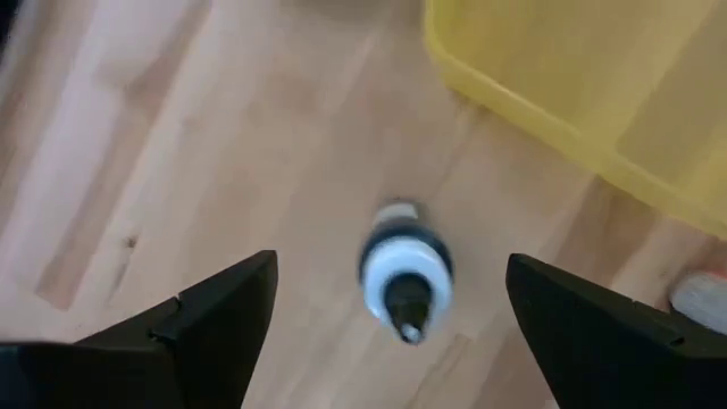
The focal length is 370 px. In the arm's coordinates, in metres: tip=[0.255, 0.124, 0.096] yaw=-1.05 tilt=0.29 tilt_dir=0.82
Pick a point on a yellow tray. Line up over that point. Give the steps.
Yellow tray: pixel (599, 72)
Spot straight below the gripper: (400, 270)
Offset right in the picture ≈ 0.098 m
Offset up in the picture ≈ 0.081 m
Picture right, in the arm's axes = (cos(yaw), sin(yaw)) = (cos(-1.05), sin(-1.05)) = (0.498, -0.867)
Picture up, in the arm's axes = (-sin(yaw), cos(yaw)) = (0.867, 0.498)
Move = offset right × picture right + offset up × picture up = 0.098 × (0.498, -0.867) + 0.081 × (0.867, 0.498) = (0.119, -0.045) m
New position = tip + move = (0.255, 0.124) + (0.119, -0.045) = (0.374, 0.079) m
Length of the move = √(0.119² + (-0.045)²) = 0.127 m
Lined up before moving (within 0.02 m)? 0.127 ≥ 0.02, so no
